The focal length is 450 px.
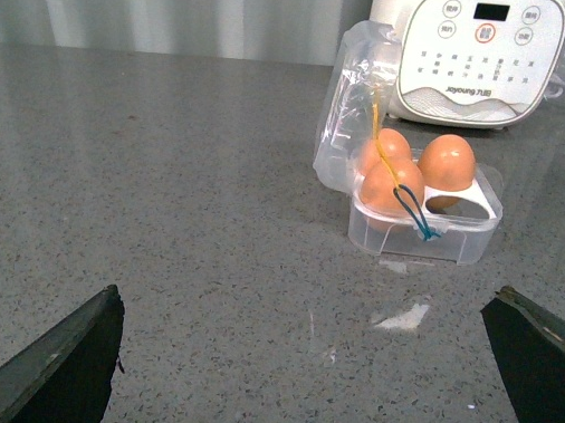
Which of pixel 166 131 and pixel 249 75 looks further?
pixel 249 75

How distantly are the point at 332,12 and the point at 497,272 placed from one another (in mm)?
539

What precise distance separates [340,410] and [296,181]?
228mm

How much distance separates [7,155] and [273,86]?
37.1cm

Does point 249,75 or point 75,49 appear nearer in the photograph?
point 249,75

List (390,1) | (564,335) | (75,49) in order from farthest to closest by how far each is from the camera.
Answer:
1. (75,49)
2. (390,1)
3. (564,335)

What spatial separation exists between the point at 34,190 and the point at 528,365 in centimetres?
37.4

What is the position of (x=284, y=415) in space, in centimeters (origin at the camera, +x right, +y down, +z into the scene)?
(0.1, 9.5, 20.8)

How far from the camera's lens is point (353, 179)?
1.047 feet

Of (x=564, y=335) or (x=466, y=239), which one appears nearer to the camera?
(x=564, y=335)

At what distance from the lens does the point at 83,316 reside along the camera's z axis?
0.085 m

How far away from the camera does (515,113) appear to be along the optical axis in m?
0.490

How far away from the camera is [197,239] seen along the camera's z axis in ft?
1.048

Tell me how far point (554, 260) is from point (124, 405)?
30.6 cm

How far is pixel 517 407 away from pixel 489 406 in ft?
0.490

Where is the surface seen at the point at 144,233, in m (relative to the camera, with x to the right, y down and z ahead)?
(-0.100, 0.016, 0.320)

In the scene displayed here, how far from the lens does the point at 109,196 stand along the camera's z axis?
1.181ft

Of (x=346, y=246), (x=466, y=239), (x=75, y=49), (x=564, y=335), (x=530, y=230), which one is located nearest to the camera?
(x=564, y=335)

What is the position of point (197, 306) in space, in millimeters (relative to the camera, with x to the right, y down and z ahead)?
(-51, 56, 263)

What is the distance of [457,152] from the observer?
1.114 feet

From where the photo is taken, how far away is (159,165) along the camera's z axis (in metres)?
0.412

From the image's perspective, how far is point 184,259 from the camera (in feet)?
0.979

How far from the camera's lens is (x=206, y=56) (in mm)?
760
